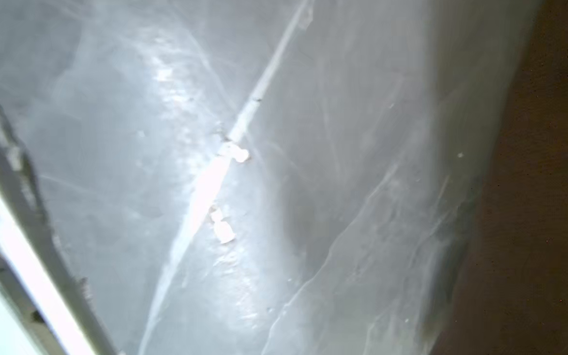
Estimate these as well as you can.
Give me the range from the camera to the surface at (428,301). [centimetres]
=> 13.5
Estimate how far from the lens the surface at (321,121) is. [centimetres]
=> 12.3
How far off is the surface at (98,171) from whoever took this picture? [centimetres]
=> 13.4
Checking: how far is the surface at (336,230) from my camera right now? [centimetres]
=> 13.2
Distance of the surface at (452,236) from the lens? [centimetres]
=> 12.7
